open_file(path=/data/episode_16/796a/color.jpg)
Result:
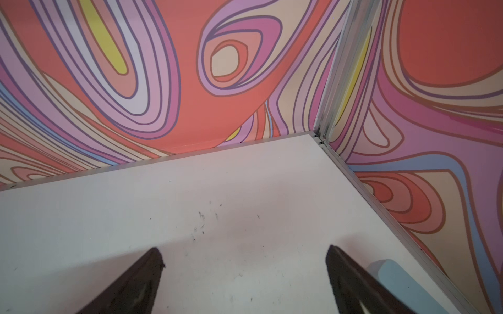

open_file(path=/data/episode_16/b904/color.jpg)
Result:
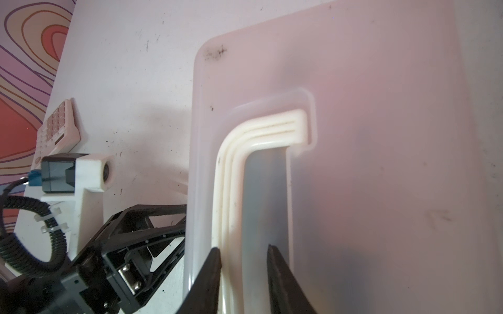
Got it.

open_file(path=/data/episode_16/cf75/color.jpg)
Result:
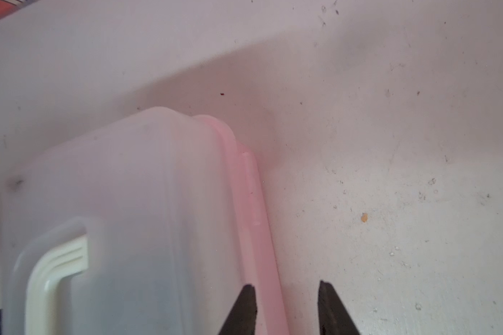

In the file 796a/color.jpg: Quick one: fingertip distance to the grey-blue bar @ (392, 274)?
0.200 metres
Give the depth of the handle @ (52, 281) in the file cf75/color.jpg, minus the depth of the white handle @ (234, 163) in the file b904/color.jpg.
0.030 metres
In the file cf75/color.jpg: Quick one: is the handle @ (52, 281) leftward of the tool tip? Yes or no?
Yes
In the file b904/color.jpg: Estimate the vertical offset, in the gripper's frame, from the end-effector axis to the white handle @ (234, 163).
Up: 0.039 metres
